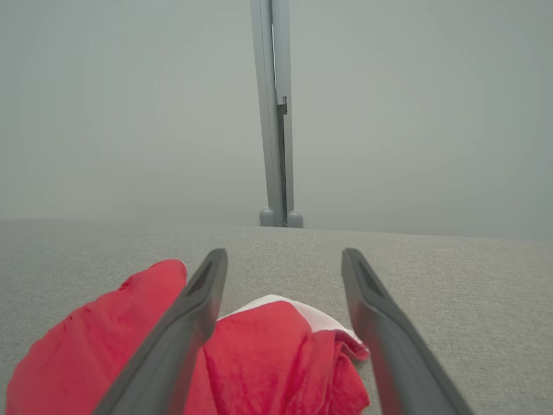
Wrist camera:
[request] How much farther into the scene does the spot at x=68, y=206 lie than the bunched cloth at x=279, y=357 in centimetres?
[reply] Around 72.0cm
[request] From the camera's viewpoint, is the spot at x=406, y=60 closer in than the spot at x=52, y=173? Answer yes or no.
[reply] Yes
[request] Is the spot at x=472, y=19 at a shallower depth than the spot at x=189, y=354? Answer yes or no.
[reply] No
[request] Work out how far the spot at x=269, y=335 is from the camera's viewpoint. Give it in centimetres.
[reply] Around 15.9cm
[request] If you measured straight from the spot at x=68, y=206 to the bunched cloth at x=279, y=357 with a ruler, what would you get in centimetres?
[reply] Around 96.7cm
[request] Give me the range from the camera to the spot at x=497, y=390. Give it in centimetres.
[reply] Around 17.2cm
